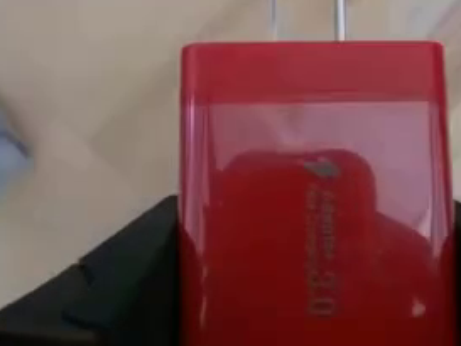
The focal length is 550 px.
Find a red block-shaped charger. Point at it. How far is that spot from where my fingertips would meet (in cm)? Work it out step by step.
Where the fingertips would meet: pixel (305, 217), depth ≈ 10.9 cm
Red block-shaped charger: pixel (314, 196), depth ≈ 8.6 cm
Forward = object depth - fingertip depth = 8.6 - 10.9 = -2.3 cm
Right of the fingertips ≈ -0.1 cm
Down from the fingertips ≈ -0.7 cm
Total distance = √(forward² + right² + down²) = √((-2.3)² + (-0.1)² + (-0.7)²) = 2.4 cm
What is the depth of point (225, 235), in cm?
8.6
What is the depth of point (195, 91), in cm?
9.1
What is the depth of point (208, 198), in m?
0.087
